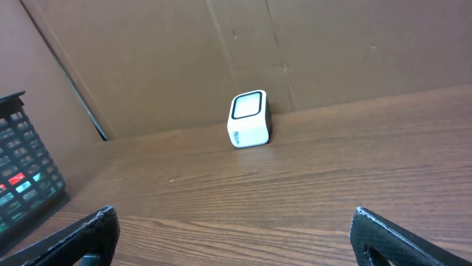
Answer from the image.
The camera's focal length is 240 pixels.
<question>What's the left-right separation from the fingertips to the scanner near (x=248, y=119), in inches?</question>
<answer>For the scanner near (x=248, y=119): 1.2 inches right.</answer>
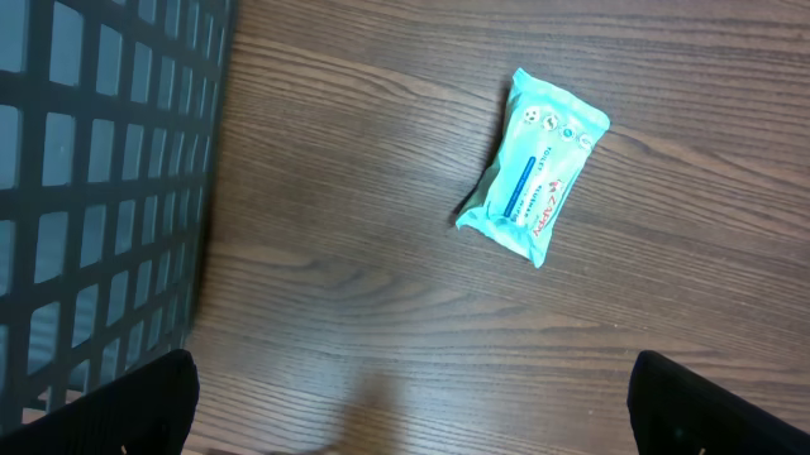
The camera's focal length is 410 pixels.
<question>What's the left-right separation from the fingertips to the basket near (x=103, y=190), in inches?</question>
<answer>For the basket near (x=103, y=190): 5.2 inches left.</answer>
